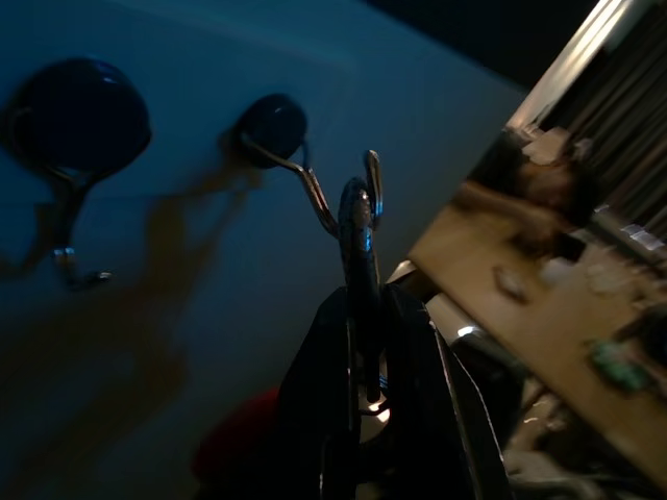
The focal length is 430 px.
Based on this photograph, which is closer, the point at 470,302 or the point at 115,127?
the point at 115,127

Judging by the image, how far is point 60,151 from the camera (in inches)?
2.84

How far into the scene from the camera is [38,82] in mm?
66

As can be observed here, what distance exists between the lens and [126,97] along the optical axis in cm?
7.4

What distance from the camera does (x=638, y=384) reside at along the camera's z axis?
768 millimetres

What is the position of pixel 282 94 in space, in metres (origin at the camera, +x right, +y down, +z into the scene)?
(-0.013, -0.038, 0.106)

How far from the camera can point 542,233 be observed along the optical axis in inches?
40.24

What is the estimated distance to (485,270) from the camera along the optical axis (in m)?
0.876

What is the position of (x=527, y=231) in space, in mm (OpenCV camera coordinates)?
(480, -39, 1059)

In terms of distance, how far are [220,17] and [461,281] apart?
762mm

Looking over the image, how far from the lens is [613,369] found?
2.532 feet

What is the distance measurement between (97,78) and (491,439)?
0.086 m

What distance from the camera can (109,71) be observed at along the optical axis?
0.233ft

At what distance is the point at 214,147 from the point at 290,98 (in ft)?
0.075

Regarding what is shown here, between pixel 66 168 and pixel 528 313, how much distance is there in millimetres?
874

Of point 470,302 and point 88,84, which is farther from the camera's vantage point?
point 470,302

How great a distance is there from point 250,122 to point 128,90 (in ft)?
0.110

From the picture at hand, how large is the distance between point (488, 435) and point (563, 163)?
4.100ft

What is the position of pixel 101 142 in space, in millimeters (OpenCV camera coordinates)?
(-42, -19, 75)

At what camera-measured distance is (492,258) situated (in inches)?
37.18
